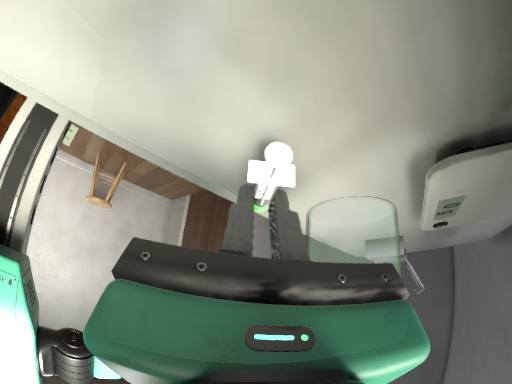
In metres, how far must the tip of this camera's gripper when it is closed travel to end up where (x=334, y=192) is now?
0.060

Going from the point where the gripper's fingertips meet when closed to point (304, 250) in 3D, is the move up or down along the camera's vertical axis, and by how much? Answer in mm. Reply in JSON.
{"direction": "down", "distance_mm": 24}

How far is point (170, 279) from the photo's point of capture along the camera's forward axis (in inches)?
2.42

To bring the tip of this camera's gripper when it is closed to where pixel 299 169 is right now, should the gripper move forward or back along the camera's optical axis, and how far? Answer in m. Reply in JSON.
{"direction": "back", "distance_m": 0.022}

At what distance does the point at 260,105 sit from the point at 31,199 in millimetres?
654

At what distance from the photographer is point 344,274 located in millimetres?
74

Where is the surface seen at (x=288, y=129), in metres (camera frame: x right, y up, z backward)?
(0.016, 0.031, -0.106)

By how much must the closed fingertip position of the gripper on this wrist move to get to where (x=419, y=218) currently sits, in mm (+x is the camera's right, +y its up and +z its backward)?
(196, -28, -50)

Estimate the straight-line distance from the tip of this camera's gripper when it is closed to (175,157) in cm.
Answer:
7.0

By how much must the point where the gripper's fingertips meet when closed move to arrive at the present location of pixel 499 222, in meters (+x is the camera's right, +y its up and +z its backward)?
(0.429, -0.049, -0.046)

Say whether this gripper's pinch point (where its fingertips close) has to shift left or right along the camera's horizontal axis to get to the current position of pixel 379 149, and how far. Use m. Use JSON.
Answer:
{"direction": "right", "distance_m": 0.066}

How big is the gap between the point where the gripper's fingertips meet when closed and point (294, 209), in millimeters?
65

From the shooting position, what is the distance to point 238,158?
0.137 metres

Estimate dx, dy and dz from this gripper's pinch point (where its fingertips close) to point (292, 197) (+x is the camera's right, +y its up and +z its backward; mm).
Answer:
(28, 0, -24)

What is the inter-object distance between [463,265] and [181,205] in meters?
2.716

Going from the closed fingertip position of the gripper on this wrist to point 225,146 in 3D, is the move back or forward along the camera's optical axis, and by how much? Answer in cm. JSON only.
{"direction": "back", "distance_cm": 3.9}

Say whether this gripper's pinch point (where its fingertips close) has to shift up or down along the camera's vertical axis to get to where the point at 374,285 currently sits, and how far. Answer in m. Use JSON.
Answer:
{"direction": "down", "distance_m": 0.031}

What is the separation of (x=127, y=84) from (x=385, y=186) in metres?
0.181

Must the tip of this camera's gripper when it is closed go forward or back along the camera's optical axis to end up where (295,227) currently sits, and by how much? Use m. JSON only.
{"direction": "back", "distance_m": 0.045}

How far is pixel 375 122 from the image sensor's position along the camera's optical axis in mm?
91
